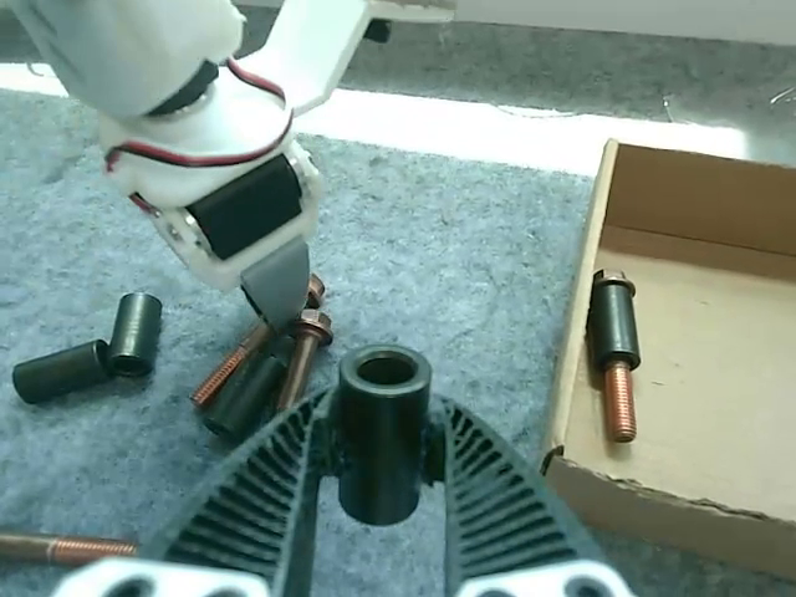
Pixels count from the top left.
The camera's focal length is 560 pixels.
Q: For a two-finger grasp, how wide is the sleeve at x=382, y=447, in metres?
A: The sleeve at x=382, y=447: about 0.018 metres.
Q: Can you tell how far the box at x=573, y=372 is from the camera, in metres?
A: Depth: 0.175 metres.
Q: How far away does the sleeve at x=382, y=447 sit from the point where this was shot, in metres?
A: About 0.113 metres from the camera.
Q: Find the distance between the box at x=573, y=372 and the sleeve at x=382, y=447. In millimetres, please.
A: Just about 85 millimetres.
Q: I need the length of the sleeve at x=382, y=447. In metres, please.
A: I'd guess 0.039 metres.
